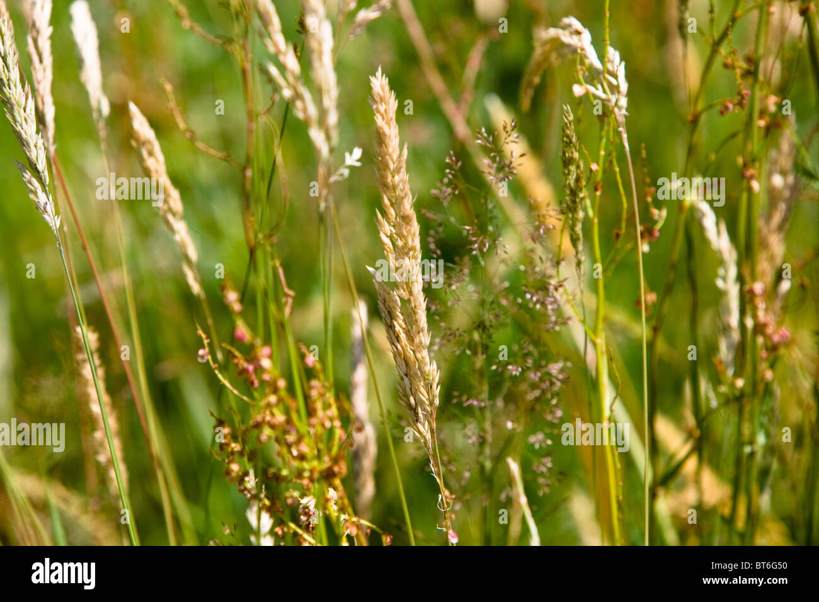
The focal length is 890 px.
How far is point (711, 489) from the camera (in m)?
0.258
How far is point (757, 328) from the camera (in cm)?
22.6
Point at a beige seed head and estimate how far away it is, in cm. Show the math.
Location: (169, 198)
Opposite edges: (130, 101), (203, 296)
Span in pixels = √((203 - 130)² + (296 - 101)²) = 208 px
Actual span ≈ 5.0 cm
Distance = focal length · actual span / span in pixels = 890 · 5.0 / 208 = 21.4 cm
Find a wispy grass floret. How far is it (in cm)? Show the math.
Location: (406, 288)
Opposite edges: (379, 68), (451, 539)
Span in pixels = √((451 - 379)² + (539 - 68)²) = 476 px
Actual span ≈ 9.8 cm
Distance = focal length · actual span / span in pixels = 890 · 9.8 / 476 = 18.3 cm
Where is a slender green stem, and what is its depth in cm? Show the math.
Location: (643, 326)
Opposite edges: (623, 126), (646, 542)
Span in pixels = √((646 - 623)² + (542 - 126)²) = 417 px
Actual span ≈ 9.2 cm
Distance = focal length · actual span / span in pixels = 890 · 9.2 / 417 = 19.6 cm
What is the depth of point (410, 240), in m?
0.182
